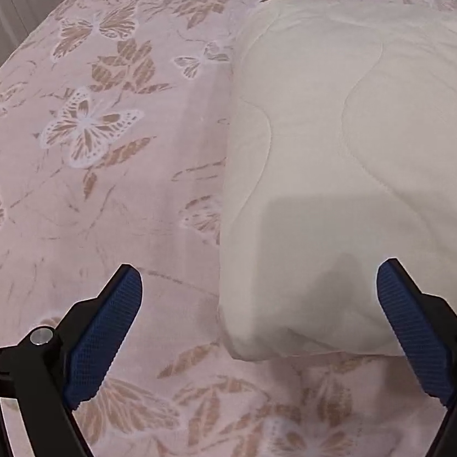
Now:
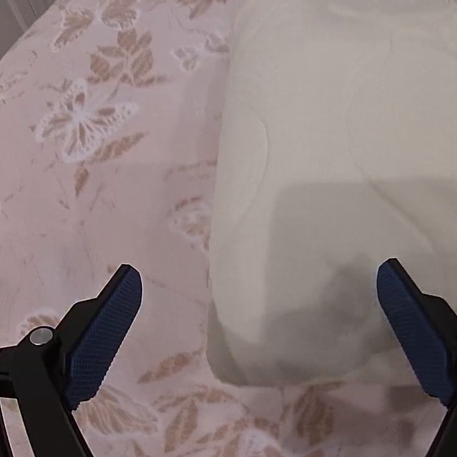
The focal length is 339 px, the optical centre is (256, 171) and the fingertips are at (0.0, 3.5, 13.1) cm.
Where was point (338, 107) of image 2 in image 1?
[342, 106]
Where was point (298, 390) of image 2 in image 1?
[315, 374]
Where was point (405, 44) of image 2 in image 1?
[397, 48]
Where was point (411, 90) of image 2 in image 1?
[406, 90]
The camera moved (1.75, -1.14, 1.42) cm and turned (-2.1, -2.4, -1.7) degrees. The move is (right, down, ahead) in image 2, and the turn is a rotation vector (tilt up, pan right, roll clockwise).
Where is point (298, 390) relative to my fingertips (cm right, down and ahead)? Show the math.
Match in image 1: (315, 374)
Lens distortion: too large to triangulate
Depth by eye ≈ 18.6 cm
Right of the camera ≈ 2.7 cm
Down from the camera ≈ 14.3 cm
Offset = (right, down, depth) − fingertips = (2.7, 14.3, 18.6) − (0.0, 3.5, 13.1) = (2.7, 10.8, 5.5) cm
Would the fingertips close on that exact spot? no
